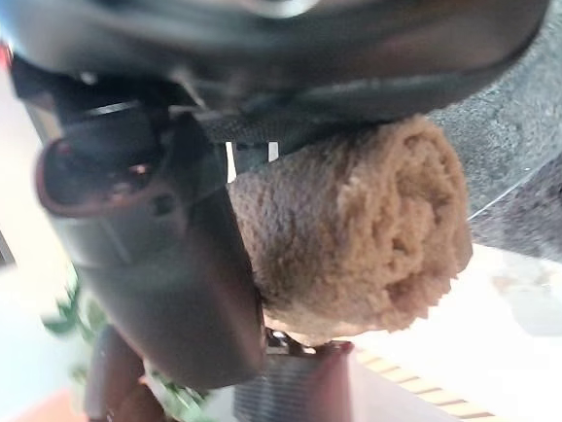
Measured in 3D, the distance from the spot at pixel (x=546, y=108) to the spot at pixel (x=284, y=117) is 0.55 m.
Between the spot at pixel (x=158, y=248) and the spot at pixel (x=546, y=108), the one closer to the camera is the spot at pixel (x=158, y=248).
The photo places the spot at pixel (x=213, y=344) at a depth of 0.07 m.
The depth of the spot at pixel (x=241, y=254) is 0.07 m.
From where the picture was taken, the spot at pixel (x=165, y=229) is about 0.05 m away.
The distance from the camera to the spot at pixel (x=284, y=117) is 0.06 m.
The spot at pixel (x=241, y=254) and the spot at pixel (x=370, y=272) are 0.03 m apart.
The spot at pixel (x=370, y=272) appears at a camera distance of 0.07 m.
